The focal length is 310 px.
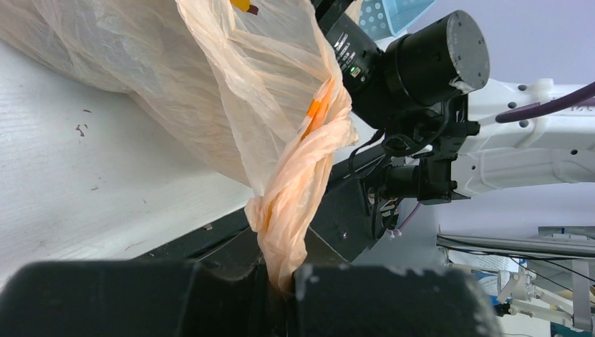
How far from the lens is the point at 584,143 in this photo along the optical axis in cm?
27.6

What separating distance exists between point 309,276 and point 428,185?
537mm

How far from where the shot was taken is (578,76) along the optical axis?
2.055 ft

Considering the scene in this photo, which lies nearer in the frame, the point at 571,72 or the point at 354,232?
the point at 354,232

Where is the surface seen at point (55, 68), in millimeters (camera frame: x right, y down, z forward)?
(-170, -70, 216)

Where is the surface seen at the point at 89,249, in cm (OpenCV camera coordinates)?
(-15.6, 6.1, 22.8)

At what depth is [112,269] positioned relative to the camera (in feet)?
0.107

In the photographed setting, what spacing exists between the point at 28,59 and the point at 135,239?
148 mm

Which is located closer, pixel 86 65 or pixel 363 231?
pixel 86 65

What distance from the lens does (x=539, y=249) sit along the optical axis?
715 mm

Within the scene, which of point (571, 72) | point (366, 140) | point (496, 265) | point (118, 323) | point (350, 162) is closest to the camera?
point (118, 323)

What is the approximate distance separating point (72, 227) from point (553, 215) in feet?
3.103

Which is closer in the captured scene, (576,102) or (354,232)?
(576,102)

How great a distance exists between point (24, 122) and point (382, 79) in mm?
258

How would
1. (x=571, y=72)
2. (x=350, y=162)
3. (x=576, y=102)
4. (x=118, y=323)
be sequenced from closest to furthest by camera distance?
(x=118, y=323) → (x=576, y=102) → (x=350, y=162) → (x=571, y=72)

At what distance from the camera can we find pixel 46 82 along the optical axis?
21.5cm

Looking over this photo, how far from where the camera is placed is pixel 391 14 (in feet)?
2.157

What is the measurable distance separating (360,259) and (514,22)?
0.608 m

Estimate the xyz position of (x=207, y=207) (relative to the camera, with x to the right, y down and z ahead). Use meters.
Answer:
(-0.090, 0.039, 0.307)

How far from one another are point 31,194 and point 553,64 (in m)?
0.871

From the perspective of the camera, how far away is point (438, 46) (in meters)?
0.204

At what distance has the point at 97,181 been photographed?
0.235m

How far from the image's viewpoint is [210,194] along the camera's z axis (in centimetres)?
31.2
